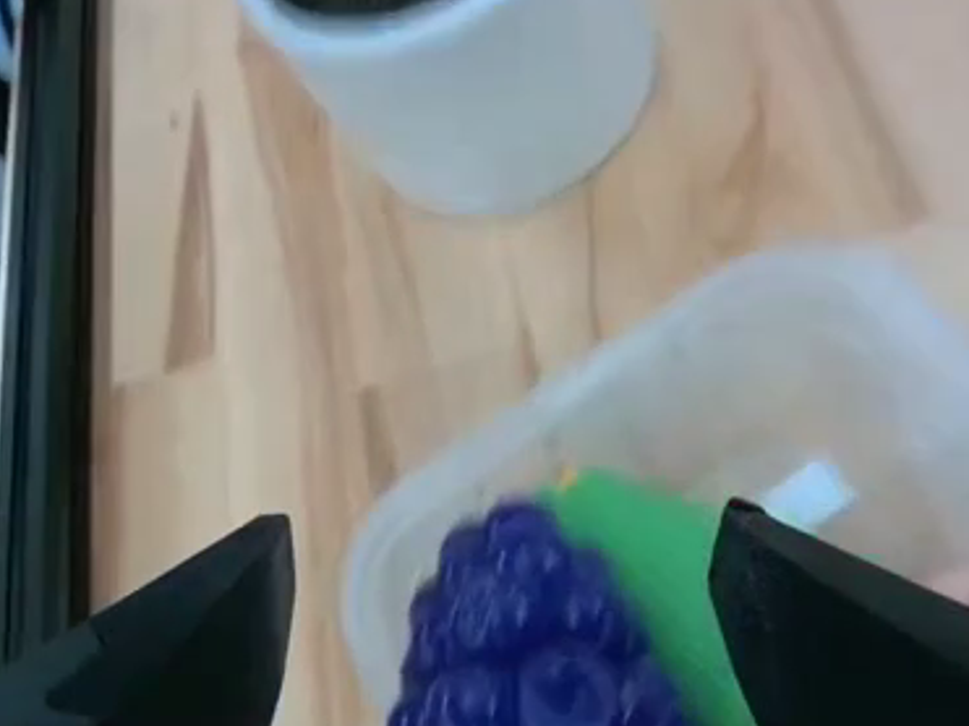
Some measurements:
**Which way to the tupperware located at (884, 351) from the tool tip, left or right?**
Right

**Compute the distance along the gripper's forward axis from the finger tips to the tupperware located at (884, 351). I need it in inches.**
About 3.5 inches

